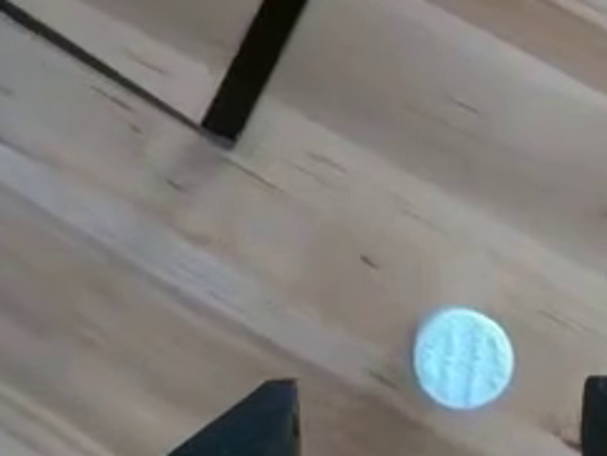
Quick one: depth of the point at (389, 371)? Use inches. ~8.9 in.
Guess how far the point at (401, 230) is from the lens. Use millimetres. ~228 mm.
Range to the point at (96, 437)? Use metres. ~0.234 m.
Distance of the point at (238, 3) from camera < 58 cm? Yes.
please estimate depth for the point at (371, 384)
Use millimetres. ~226 mm.
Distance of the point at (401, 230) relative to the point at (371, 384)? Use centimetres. ~4.4 cm.
